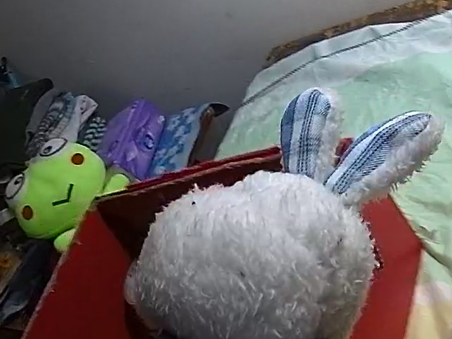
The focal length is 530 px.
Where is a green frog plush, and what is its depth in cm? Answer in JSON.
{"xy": [59, 190], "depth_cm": 65.9}
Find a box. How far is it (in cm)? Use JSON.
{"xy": [80, 316], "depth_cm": 48.9}
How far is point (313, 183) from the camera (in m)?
0.144
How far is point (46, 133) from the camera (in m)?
0.877
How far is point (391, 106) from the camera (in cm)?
53.4
